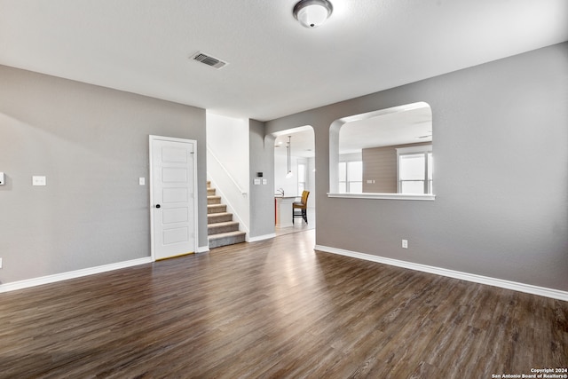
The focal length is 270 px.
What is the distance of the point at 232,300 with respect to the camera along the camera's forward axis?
2.94 metres

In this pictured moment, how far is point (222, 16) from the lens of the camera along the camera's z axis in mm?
2367

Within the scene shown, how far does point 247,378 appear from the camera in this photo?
174cm

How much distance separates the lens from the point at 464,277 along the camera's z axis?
3484mm

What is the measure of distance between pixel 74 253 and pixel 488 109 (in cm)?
581

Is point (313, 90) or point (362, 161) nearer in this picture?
point (313, 90)

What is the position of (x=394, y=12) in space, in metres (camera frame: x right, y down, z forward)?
(0.96, -1.54, 2.33)

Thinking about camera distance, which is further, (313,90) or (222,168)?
(222,168)

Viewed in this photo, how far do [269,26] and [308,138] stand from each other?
19.4 ft

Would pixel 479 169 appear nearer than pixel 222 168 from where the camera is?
Yes

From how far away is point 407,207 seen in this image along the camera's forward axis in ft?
13.1

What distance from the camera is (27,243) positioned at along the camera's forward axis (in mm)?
3414

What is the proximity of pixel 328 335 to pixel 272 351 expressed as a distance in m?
0.50

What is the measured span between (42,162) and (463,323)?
518 centimetres

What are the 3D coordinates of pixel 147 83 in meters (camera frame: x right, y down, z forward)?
(-1.99, -1.54, 3.90)

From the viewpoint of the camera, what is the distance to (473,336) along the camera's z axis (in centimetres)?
219

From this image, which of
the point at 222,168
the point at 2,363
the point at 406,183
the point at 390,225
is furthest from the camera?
the point at 406,183

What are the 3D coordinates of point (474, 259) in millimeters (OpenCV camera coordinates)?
(2442, 899, 3426)

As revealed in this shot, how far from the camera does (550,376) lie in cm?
176

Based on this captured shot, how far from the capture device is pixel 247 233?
600 cm

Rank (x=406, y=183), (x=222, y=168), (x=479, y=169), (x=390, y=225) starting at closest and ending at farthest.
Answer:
(x=479, y=169) → (x=390, y=225) → (x=222, y=168) → (x=406, y=183)

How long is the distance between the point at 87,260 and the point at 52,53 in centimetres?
270

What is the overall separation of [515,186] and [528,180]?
0.44ft
